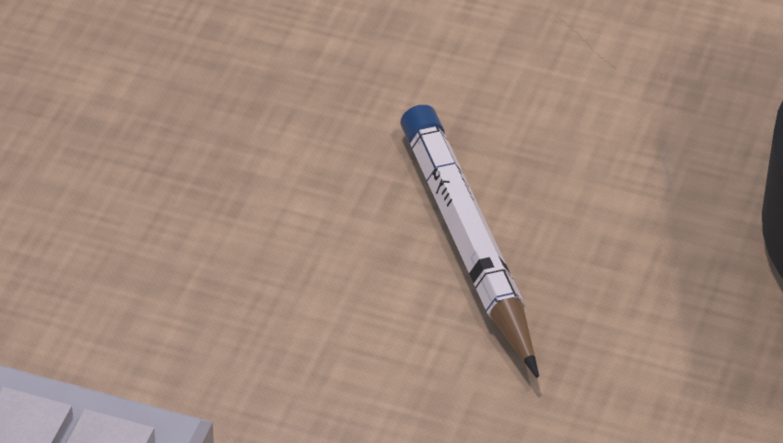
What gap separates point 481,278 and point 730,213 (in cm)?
6.7

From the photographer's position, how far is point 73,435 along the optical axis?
0.614 m

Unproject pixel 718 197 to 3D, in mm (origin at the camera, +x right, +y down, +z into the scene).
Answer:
(78, -6, 691)

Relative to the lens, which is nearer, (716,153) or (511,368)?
(511,368)

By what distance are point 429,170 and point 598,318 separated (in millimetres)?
57

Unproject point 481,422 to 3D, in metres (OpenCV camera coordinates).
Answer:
(0.020, 0.045, 0.640)

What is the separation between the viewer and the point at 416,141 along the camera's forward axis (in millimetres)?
693

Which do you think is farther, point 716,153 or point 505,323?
point 716,153

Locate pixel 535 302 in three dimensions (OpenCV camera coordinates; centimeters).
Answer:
(3.3, 1.9, 66.6)

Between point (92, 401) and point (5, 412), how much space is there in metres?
0.019

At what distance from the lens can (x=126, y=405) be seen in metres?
0.624

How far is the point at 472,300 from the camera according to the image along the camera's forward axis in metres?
0.666

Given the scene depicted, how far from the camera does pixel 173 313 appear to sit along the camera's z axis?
66.2 centimetres

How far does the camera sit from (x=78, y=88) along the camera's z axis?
715 mm

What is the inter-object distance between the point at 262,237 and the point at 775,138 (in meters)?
0.122

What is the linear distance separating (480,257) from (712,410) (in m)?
0.065

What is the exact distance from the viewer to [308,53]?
0.725m

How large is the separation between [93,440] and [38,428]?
1.2 cm

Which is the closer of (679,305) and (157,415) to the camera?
(157,415)

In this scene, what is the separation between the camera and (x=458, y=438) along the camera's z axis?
0.637 metres

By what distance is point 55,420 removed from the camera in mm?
617
